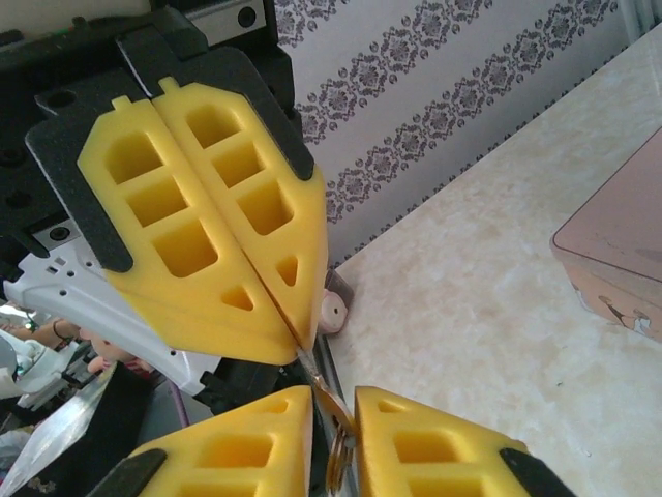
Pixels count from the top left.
[request] Identify the one closer to the camera: the point at (208, 413) or the point at (453, 156).
[reply] The point at (208, 413)
[request] the depth at the point at (65, 246), in centimeters?
[reply] Around 36.6 cm
[request] What distance separates the point at (392, 159) from the camera, in centimeters?
[reply] Around 70.0 cm
